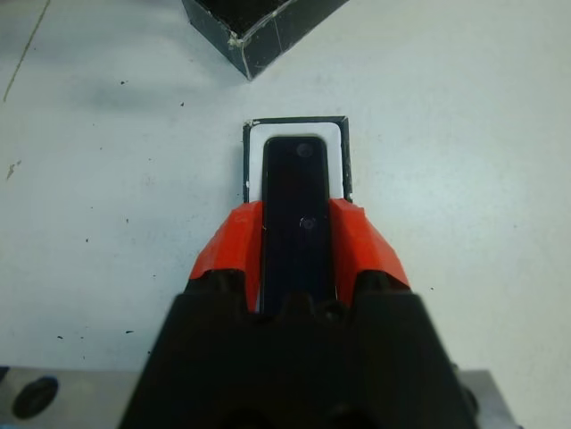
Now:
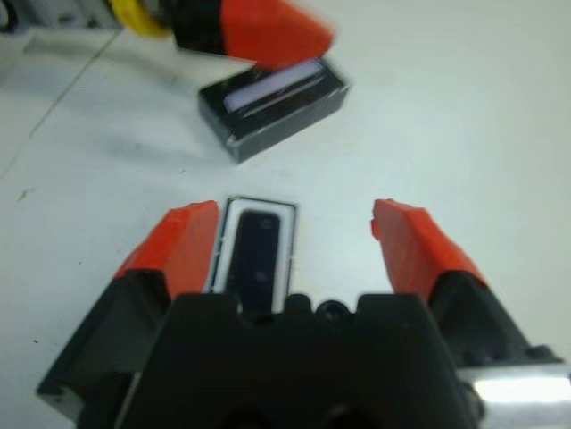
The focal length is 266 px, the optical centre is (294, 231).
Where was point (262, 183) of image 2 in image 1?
[289, 100]
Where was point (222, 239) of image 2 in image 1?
[247, 184]
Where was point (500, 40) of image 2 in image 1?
out of view
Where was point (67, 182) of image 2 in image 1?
[53, 147]
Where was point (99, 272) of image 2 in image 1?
[111, 248]
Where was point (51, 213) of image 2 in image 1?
[44, 187]
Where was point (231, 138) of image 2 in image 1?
[232, 36]
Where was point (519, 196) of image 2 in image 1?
out of view
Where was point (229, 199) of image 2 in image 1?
[246, 127]
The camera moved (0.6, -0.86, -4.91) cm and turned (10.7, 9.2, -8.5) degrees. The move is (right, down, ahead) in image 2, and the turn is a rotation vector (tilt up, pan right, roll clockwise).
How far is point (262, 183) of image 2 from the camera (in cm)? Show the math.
Same point in image 1: (289, 100)
Lens distortion: small
Corrected for the turn = (289, 100) rotated by (-10.7, -9.2, 8.5) degrees = (263, 154)
Disparity in y = 154 - 183 = -29 px
Pixels from centre = 154 - 231 = -77 px
Depth = (focal length × move down - pixels from centre × move ahead) / disparity = (266 × (-0.86) - (-77) × (-4.91)) / (-29) = (-228.76 - 378.07) / (-29) = -606.83 / (-29) = 20.9 cm
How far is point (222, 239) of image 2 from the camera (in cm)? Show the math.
Same point in image 1: (247, 184)
Lens distortion: small
Corrected for the turn = (247, 184) rotated by (-10.7, -9.2, 8.5) degrees = (207, 223)
Disparity in y = 223 - 239 = -16 px
Pixels from centre = 223 - 231 = -8 px
Depth = (focal length × move down - pixels from centre × move ahead) / disparity = (266 × (-0.86) - (-8) × (-4.91)) / (-16) = (-228.76 - 39.28) / (-16) = -268.04 / (-16) = 16.8 cm
